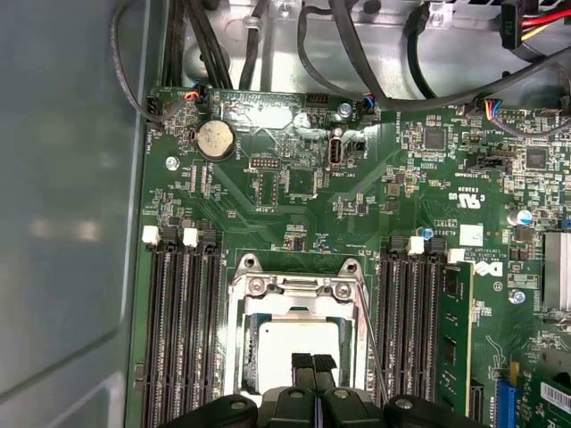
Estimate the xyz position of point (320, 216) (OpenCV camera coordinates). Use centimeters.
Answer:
(2.0, -0.2, 19.6)

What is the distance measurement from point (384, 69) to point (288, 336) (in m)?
0.166

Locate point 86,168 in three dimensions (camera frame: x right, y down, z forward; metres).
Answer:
(-0.083, -0.021, 0.148)

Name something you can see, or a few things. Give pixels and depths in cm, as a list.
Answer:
- green board [293, 178]: 19.7 cm
- white label [471, 235]: 19.6 cm
- socket [234, 340]: 19.1 cm
- round coin battery [215, 141]: 19.1 cm
- cover [293, 286]: 18.8 cm
- chip [299, 342]: 18.4 cm

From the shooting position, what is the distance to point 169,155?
0.197 meters

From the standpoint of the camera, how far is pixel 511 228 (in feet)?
0.644

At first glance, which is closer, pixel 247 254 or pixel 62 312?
pixel 62 312

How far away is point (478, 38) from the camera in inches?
8.49

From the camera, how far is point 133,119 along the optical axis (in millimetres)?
187

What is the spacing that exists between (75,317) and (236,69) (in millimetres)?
161

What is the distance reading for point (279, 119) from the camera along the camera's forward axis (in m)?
0.198

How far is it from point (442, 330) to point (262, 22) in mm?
206

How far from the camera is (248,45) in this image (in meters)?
0.216

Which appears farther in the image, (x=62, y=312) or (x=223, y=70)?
(x=223, y=70)

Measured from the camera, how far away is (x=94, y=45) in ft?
0.482

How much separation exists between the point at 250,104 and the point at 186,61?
5.5 cm

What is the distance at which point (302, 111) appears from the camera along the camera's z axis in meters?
0.198

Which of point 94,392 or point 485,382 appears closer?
point 94,392
